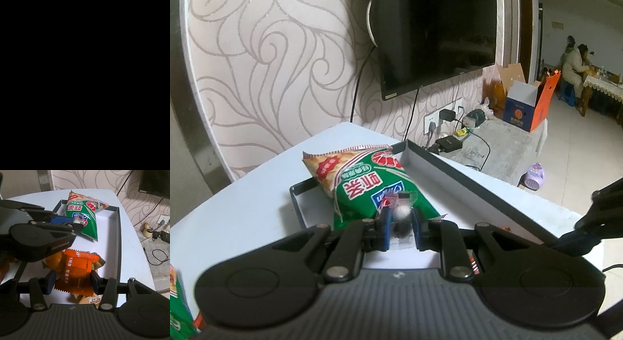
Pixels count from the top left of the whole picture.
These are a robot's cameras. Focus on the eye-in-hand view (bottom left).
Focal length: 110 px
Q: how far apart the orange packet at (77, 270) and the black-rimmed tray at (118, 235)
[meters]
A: about 0.151 m
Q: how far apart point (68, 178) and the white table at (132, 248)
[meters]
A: about 0.474 m
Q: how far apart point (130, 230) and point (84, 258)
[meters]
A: about 0.211 m
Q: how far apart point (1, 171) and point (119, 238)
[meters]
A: about 0.630 m
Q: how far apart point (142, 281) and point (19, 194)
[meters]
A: about 0.665 m
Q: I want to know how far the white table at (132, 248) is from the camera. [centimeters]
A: about 27.0 cm
